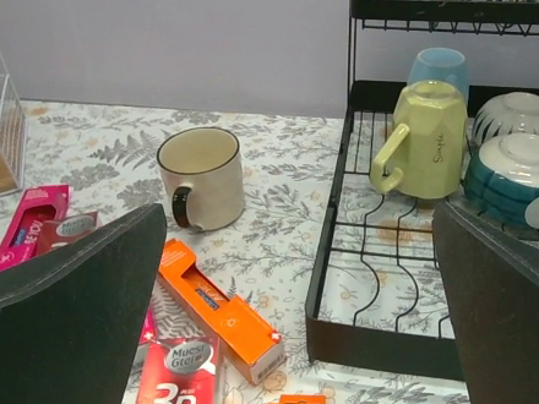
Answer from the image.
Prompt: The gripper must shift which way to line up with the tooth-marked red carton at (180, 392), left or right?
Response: left

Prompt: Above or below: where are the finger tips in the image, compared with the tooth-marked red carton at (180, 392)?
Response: above

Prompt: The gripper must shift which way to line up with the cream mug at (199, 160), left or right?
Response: left

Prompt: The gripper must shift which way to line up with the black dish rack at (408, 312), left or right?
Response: right

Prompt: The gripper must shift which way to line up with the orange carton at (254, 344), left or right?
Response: left

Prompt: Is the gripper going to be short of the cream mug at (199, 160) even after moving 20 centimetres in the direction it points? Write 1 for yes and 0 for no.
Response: 1

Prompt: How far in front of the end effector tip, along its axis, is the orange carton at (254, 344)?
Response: 4.8 centimetres

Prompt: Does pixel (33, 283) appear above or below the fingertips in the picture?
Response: below

